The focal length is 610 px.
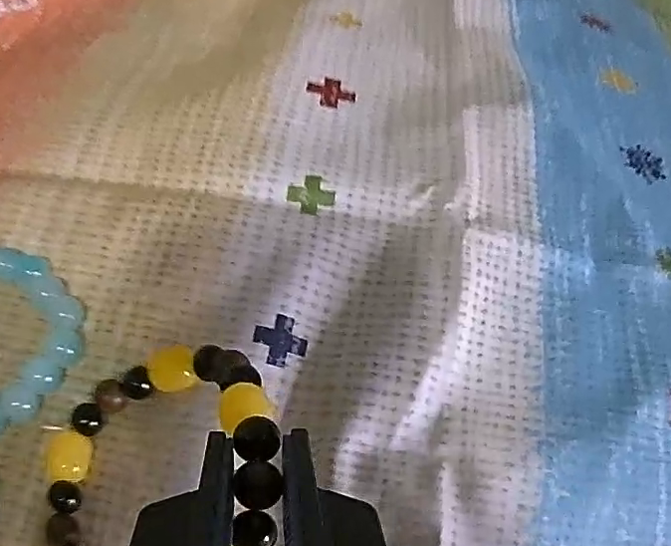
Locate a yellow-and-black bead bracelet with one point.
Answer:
[69,458]

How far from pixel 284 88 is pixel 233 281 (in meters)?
0.096

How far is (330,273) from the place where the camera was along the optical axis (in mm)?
192

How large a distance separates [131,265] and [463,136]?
13.3cm

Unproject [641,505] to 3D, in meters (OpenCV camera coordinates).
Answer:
(0.095, 0.068, 0.159)

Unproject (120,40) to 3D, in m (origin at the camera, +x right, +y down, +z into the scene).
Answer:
(-0.098, -0.111, 0.261)

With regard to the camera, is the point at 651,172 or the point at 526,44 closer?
the point at 651,172

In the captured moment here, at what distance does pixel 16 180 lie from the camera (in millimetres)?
207

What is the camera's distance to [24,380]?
161 mm

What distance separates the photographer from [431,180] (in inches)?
8.54

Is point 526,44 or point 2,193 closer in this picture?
point 2,193

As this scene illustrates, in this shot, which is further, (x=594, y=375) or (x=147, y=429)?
(x=594, y=375)

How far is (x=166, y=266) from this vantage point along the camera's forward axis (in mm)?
189

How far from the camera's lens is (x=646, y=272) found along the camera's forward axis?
207mm

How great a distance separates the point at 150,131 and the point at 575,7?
0.839ft

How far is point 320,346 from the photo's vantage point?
6.98 inches

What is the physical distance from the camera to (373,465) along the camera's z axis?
0.156 m

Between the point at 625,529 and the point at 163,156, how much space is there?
199mm
